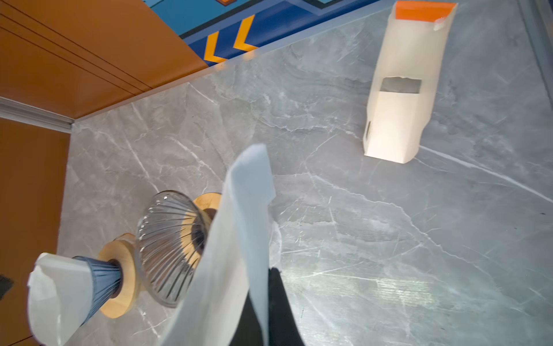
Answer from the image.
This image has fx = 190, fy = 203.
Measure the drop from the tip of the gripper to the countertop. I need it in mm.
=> approx. 247 mm
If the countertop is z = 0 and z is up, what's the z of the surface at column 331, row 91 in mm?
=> approx. 0 mm
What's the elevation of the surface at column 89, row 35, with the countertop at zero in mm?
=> approx. 153 mm
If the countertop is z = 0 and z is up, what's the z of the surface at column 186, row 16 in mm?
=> approx. 102 mm
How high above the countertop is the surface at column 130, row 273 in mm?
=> approx. 101 mm
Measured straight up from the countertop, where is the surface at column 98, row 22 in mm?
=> approx. 162 mm
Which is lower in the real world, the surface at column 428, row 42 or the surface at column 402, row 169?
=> the surface at column 402, row 169
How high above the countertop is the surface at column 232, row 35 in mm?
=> approx. 30 mm
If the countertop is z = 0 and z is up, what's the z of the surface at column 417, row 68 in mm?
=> approx. 119 mm
